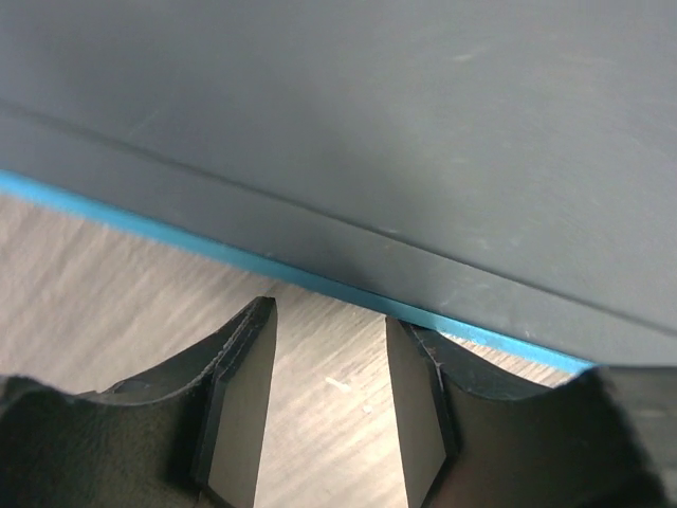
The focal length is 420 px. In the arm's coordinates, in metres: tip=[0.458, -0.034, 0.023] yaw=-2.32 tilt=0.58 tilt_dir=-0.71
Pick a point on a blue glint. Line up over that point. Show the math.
Blue glint: pixel (17, 185)
Spot straight below the gripper: (330, 298)
Gap right in the image ~ -0.074 m
Gap up in the image ~ 0.049 m
Image right, in the arm's axes = (cos(yaw), sin(yaw)) = (cos(-2.32), sin(-2.32)) = (-0.681, -0.732)
Image up, in the arm's axes = (-sin(yaw), cos(yaw)) = (0.732, -0.681)
Move = gap right * image right + gap up * image up = -0.074 * (-0.681, -0.732) + 0.049 * (0.732, -0.681) = (0.086, 0.021) m
New position = tip + move = (0.458, -0.034) + (0.086, 0.021) = (0.544, -0.013) m
Distance to move = sqrt(0.086**2 + 0.021**2) = 0.089 m
Lined up before moving (within 0.02 m)? 0.089 >= 0.02, so no
